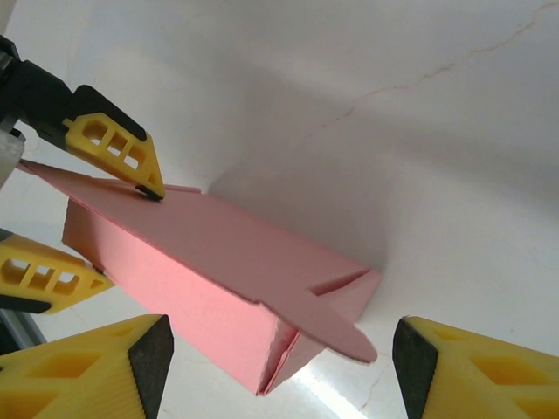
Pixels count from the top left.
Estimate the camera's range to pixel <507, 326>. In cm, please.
18.0 cm
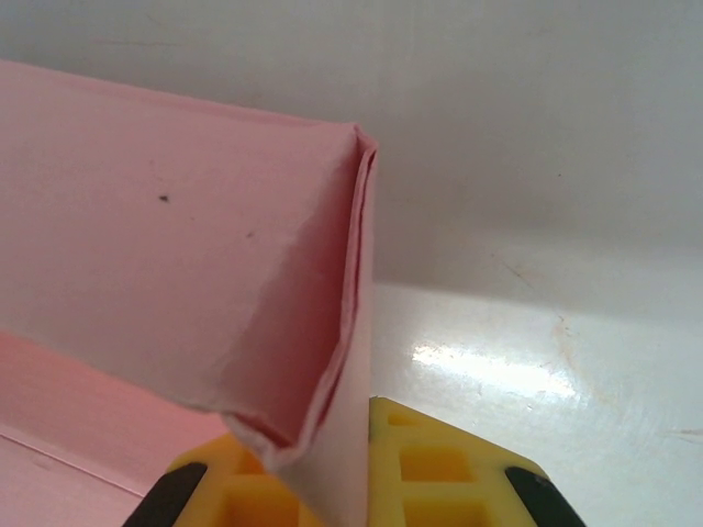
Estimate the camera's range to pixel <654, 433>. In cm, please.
11.7 cm
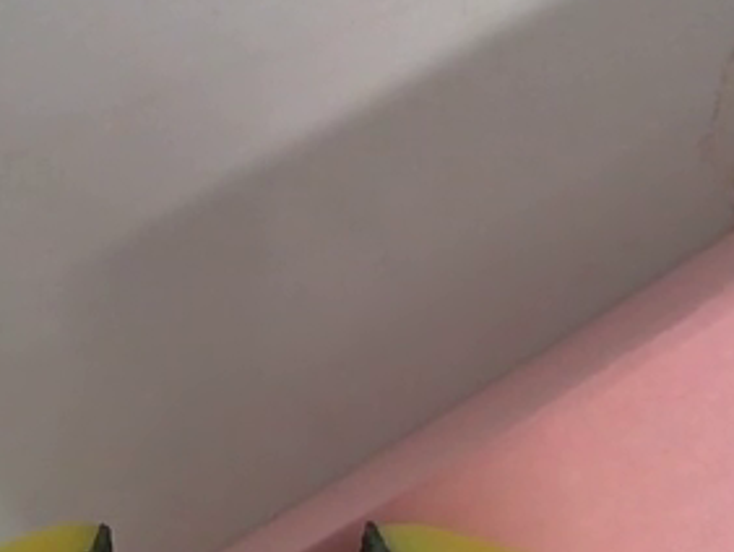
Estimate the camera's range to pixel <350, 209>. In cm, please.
13.3 cm
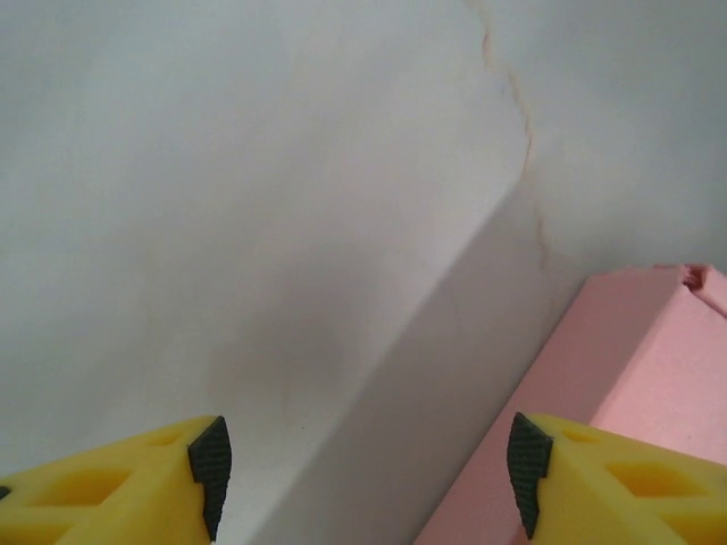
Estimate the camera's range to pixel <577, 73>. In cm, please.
13.6 cm
